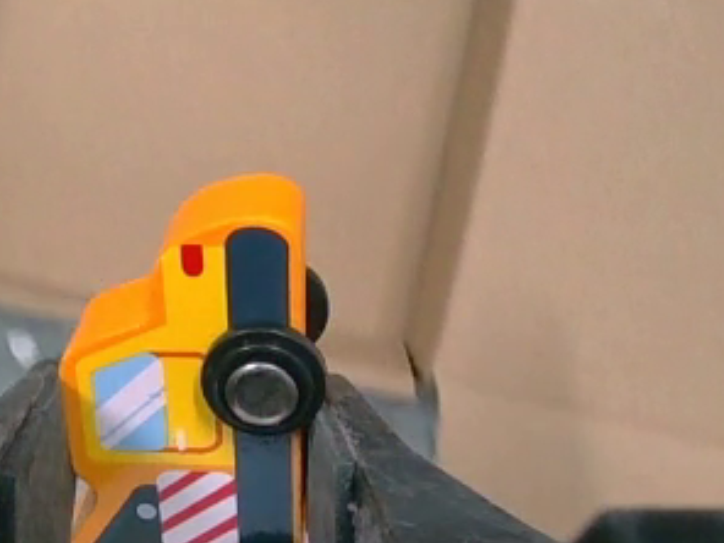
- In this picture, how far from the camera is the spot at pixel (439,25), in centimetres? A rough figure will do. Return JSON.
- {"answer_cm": 31}
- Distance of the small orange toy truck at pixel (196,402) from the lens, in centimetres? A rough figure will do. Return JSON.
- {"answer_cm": 13}
